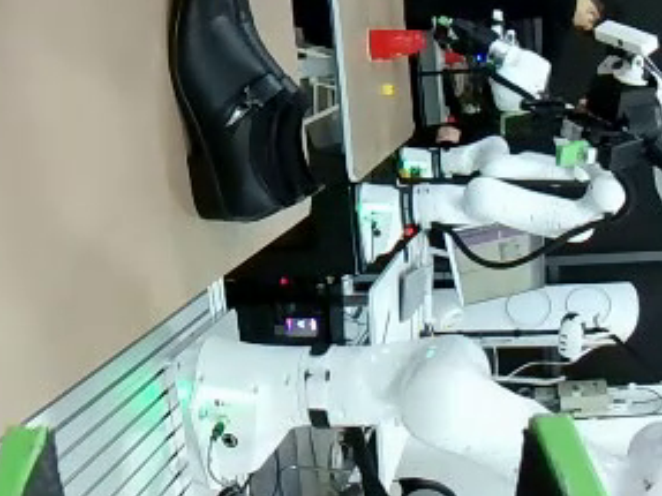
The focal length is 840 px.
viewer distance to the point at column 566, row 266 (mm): 4019
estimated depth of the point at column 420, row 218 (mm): 2266
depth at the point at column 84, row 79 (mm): 625
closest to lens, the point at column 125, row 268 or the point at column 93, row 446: point at column 125, row 268
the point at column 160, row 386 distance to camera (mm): 1028
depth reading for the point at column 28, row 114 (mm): 548
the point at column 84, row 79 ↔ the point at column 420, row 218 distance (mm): 1699
